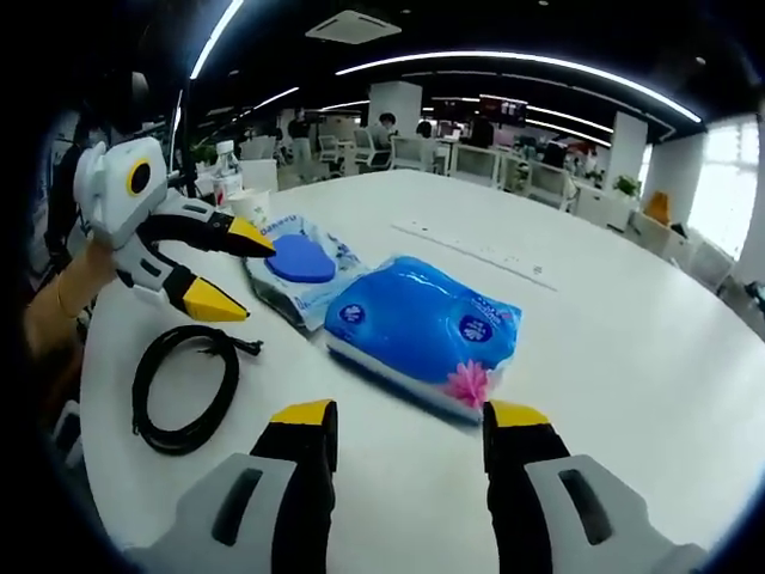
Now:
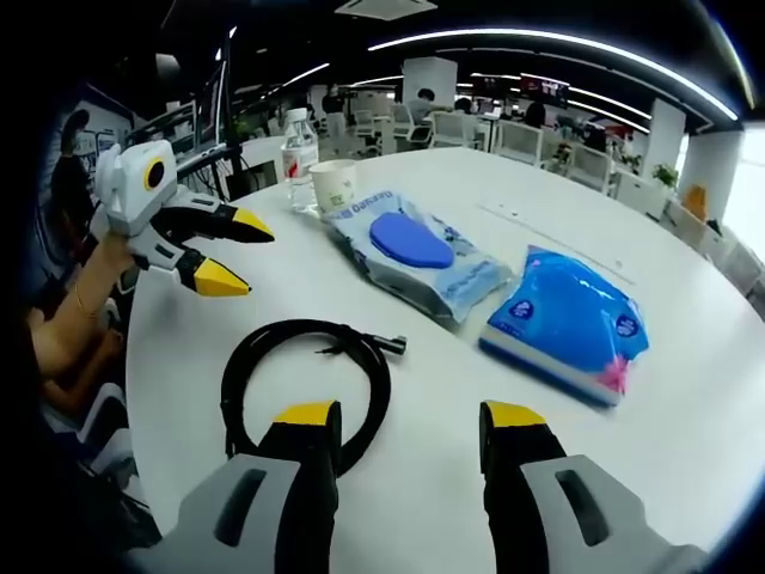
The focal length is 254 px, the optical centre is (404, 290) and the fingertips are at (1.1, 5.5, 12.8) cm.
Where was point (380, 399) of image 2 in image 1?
[225, 388]
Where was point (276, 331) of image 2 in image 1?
[177, 334]
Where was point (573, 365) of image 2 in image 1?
[412, 375]
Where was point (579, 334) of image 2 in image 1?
[414, 339]
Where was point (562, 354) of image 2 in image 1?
[398, 362]
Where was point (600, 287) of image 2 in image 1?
[442, 285]
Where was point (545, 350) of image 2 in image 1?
[380, 358]
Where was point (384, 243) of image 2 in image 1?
[272, 261]
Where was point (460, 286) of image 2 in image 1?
[323, 297]
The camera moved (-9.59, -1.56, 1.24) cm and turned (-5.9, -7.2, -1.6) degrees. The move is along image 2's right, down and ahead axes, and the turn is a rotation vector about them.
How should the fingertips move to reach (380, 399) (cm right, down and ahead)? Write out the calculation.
In image 1: (225, 388)
Lens distortion: too large to triangulate
Depth: about 14.6 cm
Right of the camera: about -1.4 cm
Down from the camera: about 6.8 cm
From the fingertips = (right, down, depth) - fingertips = (-1.4, 6.8, 14.6) - (1.1, 5.5, 12.8) = (-2.5, 1.3, 1.8) cm
Between the fingers? no
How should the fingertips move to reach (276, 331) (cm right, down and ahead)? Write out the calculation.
In image 1: (177, 334)
Lens distortion: too large to triangulate
Depth: about 18.4 cm
Right of the camera: about -10.3 cm
Down from the camera: about 3.3 cm
From the fingertips = (right, down, depth) - fingertips = (-10.3, 3.3, 18.4) - (1.1, 5.5, 12.8) = (-11.4, -2.2, 5.6) cm
Between the fingers? no
